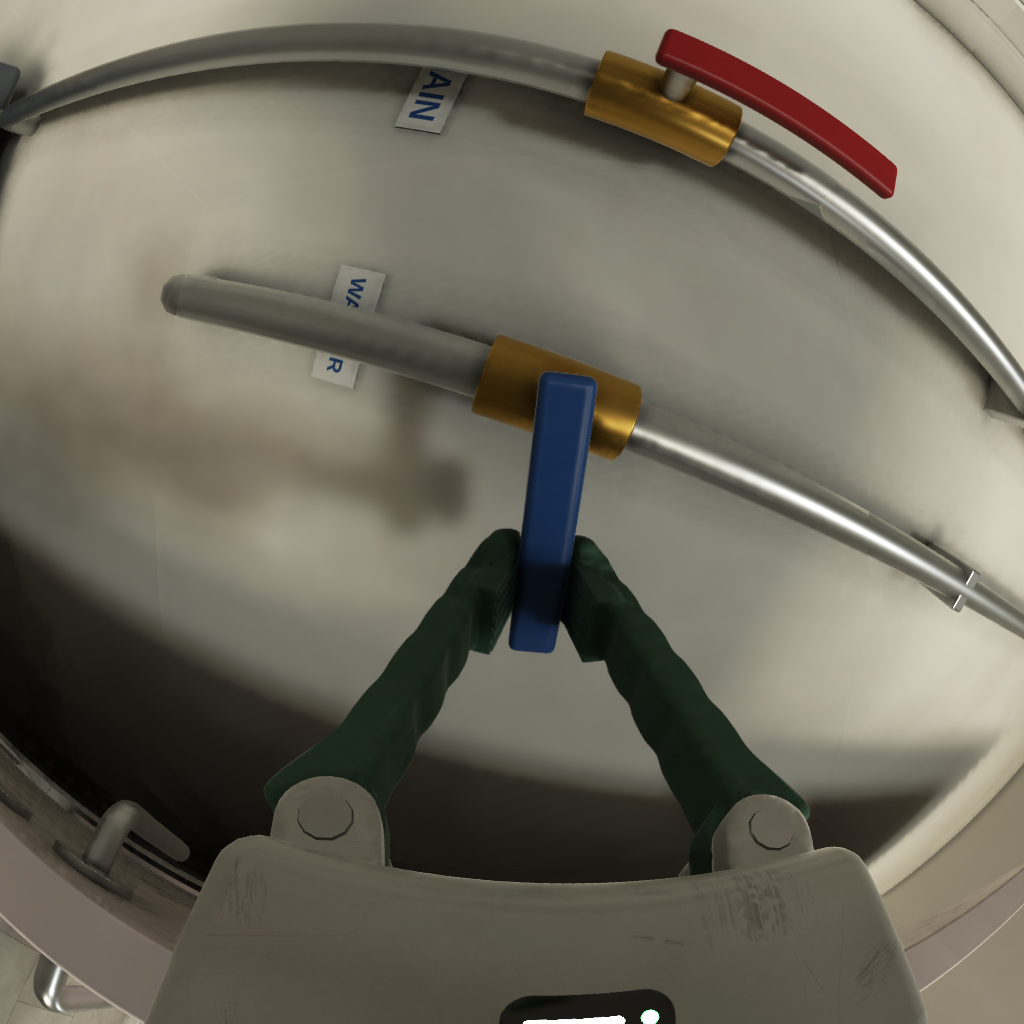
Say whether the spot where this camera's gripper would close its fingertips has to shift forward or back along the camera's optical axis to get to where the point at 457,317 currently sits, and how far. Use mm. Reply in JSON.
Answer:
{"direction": "forward", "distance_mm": 28}

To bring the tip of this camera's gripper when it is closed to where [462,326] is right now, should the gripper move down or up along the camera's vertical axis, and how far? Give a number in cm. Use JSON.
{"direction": "up", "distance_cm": 11.2}

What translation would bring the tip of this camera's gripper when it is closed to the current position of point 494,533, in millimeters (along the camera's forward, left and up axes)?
(-13, 17, 15)

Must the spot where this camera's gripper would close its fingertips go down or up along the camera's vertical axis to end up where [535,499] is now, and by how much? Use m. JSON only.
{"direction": "up", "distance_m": 0.026}

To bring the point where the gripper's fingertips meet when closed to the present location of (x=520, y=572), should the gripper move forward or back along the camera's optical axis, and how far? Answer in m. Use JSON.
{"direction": "back", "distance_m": 0.021}

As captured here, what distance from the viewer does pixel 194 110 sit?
0.495ft

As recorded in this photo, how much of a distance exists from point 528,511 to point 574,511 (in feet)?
0.049

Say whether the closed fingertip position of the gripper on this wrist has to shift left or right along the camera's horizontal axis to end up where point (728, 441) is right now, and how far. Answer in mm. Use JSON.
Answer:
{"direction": "right", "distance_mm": 82}

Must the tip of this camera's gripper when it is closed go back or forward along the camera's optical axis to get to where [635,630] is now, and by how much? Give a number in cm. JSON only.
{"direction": "back", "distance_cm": 5.3}

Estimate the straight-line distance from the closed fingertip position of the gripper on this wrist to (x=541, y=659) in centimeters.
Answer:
11.9

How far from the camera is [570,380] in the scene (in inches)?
5.14

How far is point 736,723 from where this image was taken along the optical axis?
29.2 centimetres

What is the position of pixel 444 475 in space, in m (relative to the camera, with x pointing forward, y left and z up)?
(0.232, 0.035, 0.019)

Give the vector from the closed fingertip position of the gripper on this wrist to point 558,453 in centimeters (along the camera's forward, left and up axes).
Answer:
(-3.7, -0.4, 4.0)

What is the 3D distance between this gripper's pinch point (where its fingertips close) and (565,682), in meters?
0.137

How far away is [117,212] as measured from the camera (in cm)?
17.2

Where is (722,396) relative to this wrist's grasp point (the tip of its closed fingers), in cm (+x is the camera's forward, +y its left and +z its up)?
(3.6, -9.8, 8.2)

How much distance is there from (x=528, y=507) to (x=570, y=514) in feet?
0.045

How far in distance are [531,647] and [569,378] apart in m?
0.097

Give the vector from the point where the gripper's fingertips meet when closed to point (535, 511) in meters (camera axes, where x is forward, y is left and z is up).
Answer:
(-0.030, 0.003, 0.023)
